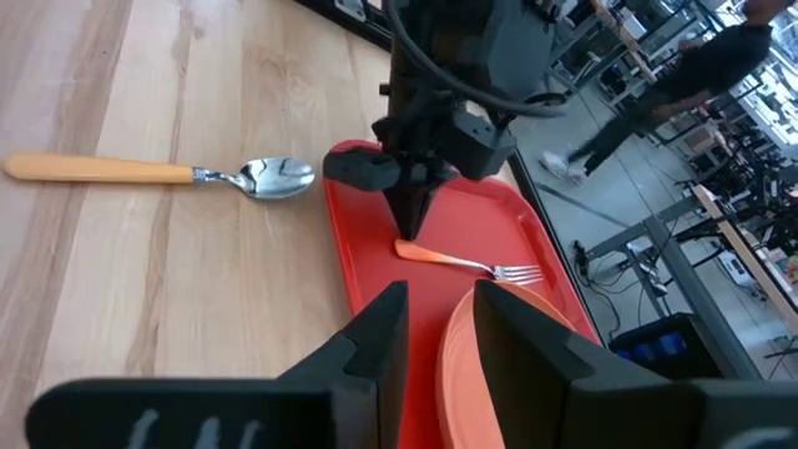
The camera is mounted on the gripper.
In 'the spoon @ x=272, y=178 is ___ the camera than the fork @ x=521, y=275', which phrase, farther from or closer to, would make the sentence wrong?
farther from
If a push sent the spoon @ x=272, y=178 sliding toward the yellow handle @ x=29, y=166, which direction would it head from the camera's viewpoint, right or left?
left
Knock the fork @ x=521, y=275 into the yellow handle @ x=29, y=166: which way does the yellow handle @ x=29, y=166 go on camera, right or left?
left
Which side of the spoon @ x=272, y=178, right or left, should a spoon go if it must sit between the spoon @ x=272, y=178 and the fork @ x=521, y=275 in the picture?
right
